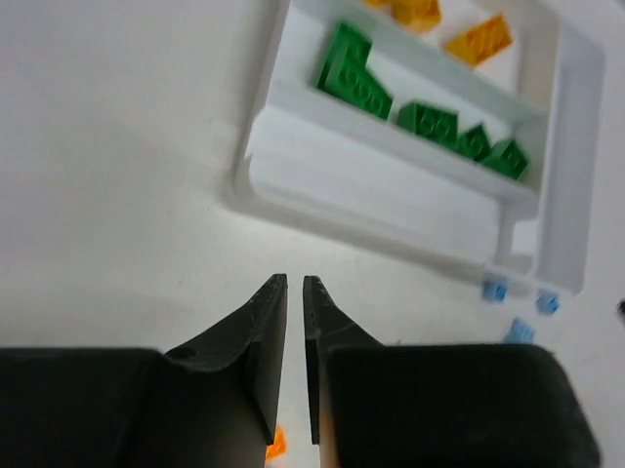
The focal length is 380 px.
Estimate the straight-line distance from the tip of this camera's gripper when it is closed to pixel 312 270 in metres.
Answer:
0.13

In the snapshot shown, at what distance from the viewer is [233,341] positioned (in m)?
0.08

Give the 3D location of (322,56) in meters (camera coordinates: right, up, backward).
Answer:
(0.006, 0.140, -0.290)

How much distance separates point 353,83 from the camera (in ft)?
0.90

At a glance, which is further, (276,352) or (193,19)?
(193,19)

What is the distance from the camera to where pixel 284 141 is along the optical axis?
0.897ft

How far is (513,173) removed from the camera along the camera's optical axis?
0.35m

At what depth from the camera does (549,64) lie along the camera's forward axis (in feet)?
1.19

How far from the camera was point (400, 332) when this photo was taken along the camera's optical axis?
12.37 inches

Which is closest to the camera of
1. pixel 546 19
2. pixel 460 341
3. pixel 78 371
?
pixel 78 371

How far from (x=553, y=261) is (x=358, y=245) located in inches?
8.83

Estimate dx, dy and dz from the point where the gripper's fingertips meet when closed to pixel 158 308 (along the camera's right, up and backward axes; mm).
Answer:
(-90, -26, -85)

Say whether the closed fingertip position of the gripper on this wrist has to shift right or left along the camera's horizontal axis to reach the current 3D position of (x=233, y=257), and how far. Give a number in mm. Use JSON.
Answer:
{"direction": "left", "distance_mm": 48}

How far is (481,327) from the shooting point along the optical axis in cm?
35.6

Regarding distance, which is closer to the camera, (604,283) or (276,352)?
(276,352)

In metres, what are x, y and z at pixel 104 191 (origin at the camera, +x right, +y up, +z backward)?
(-0.124, 0.028, -0.224)

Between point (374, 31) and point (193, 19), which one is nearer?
point (193, 19)

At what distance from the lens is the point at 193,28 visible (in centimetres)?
25.1

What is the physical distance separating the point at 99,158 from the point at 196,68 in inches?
3.39

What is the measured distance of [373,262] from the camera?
0.30m

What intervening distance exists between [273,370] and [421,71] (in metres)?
0.30

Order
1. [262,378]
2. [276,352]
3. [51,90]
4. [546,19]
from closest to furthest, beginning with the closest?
[262,378] → [276,352] → [51,90] → [546,19]

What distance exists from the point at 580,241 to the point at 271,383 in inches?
14.81

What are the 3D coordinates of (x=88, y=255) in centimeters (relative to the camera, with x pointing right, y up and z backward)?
(-13.1, -1.0, -21.9)

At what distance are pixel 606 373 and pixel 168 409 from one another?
55.8 cm

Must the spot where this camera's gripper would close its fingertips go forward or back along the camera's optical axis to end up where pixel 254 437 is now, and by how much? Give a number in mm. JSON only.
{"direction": "back", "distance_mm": 74}

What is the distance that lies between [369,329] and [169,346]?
0.15 metres
